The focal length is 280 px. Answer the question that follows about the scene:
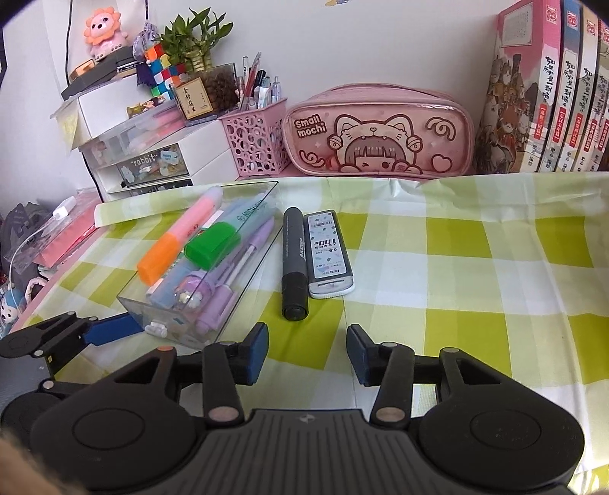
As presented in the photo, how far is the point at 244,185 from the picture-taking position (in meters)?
0.298

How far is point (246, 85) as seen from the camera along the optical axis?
0.317m

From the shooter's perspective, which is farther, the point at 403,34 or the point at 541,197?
the point at 403,34

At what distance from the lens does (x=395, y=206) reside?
265 mm

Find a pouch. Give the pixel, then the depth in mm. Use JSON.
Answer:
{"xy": [381, 132], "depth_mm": 278}

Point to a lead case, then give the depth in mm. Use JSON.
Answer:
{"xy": [328, 255], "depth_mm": 221}

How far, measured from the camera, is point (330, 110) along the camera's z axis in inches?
10.95

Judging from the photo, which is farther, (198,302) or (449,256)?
(449,256)

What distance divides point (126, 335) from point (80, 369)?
6.5cm

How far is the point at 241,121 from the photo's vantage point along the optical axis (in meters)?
0.342

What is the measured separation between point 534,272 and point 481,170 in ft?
0.559

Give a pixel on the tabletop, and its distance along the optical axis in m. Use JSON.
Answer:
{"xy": [476, 267], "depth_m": 0.188}

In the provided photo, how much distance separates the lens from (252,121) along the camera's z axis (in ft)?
1.121

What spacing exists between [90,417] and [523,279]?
0.246 meters

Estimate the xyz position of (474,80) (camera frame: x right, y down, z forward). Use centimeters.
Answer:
(21.7, -23.8, 26.0)

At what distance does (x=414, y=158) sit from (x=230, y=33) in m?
0.326

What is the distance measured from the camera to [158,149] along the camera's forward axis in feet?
0.992

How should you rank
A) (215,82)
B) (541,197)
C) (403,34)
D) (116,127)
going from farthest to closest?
(215,82) > (116,127) > (403,34) > (541,197)

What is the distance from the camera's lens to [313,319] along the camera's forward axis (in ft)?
0.610

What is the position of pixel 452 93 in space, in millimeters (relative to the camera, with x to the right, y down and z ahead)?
(191, -224, 286)
